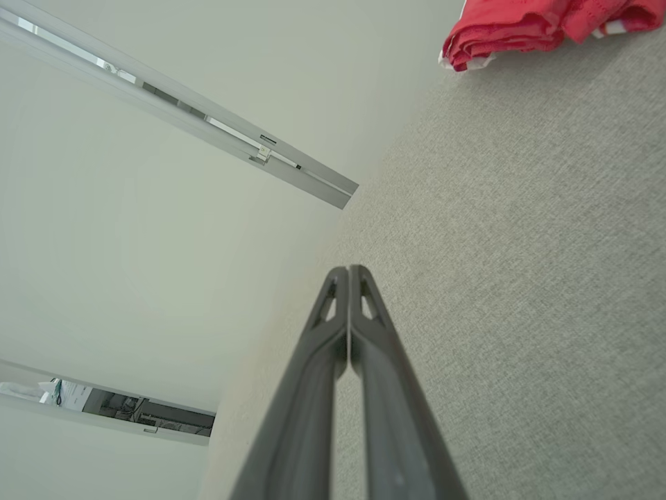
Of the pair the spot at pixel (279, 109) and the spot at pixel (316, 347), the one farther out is the spot at pixel (279, 109).
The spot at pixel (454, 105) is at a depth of 31.9cm.
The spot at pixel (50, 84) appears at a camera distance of 64.7cm.
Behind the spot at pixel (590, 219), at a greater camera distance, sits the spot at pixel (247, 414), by 30.1cm.
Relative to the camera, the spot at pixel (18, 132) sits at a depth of 69.0cm.
